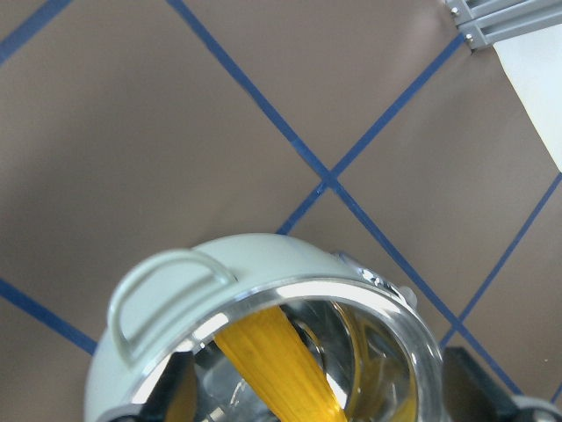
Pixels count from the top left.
between the corn @ column 277, row 370 and the point at column 217, row 162 which is further from camera
=> It would be the point at column 217, row 162.
How far back from the lens is the point at column 17, row 128? Roughly is fine.
=> Approximately 11 inches.
ok so the point at column 451, row 133 and the point at column 486, row 369, which one is further away from the camera in this shot
=> the point at column 486, row 369
Give me the range from the camera to the point at column 161, row 81. Roughly is fine.
=> Somewhere near 12 inches.
Depth of the point at column 549, row 378 from the viewer? Roughly is fine.
=> 22 inches from the camera.
Looking at this photo, what's the depth of the point at column 163, row 61? Roughly is fine.
=> It's about 12 inches away.
Kindly provide the distance between the corn @ column 277, row 370 and the point at column 161, row 81. Roughly is fine.
=> I get 9 inches.
